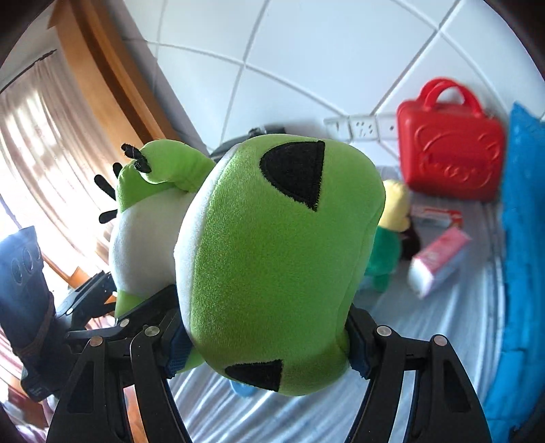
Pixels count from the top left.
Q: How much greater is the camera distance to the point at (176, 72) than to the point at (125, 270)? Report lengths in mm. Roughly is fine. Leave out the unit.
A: 472
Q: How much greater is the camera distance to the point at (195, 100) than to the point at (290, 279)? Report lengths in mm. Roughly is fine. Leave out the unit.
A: 613
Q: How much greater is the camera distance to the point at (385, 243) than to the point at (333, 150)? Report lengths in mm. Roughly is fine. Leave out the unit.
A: 223
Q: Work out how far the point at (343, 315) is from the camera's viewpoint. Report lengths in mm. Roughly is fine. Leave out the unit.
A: 75
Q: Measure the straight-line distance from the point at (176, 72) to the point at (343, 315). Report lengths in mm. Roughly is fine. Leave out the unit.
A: 922
